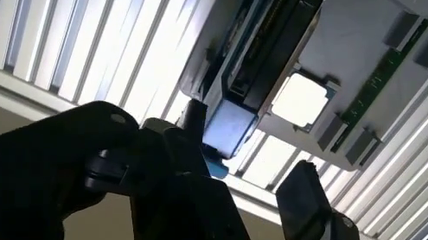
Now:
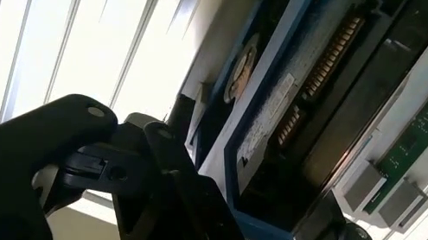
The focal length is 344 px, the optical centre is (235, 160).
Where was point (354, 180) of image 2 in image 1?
[324, 129]
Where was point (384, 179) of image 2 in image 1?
[345, 125]
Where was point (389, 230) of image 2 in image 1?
[357, 174]
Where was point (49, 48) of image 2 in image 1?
[93, 26]
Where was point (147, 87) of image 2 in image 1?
[165, 55]
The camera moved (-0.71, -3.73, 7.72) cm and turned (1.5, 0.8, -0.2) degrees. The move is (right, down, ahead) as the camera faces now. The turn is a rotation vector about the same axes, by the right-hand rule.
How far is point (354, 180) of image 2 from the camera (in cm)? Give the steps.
In image 1: (324, 129)
Lens distortion: small
Without the rotation = (324, 129) rotated by (-1.5, -0.8, 0.2) degrees = (319, 138)
Disparity in y = 138 - 180 = -42 px
Pixels from centre = 138 - 160 = -22 px
Depth = (focal length * move down - pixels from centre * move ahead) / disparity = (344 * (-3.73) - (-22) * 7.72) / (-42) = (-1283.12 - (-169.84)) / (-42) = -1113.28 / (-42) = 26.5 cm
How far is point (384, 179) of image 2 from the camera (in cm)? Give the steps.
In image 1: (345, 125)
Lens distortion: small
Without the rotation = (345, 125) rotated by (-1.5, -0.8, 0.2) degrees = (340, 135)
Disparity in x = 340 - 384 = -44 px
Pixels from centre = 340 - 235 = 105 px
Depth = (focal length * move right - pixels from centre * move ahead) / disparity = (344 * (-0.71) - 105 * 7.72) / (-44) = (-244.24 - 810.6) / (-44) = -1054.84 / (-44) = 24.0 cm
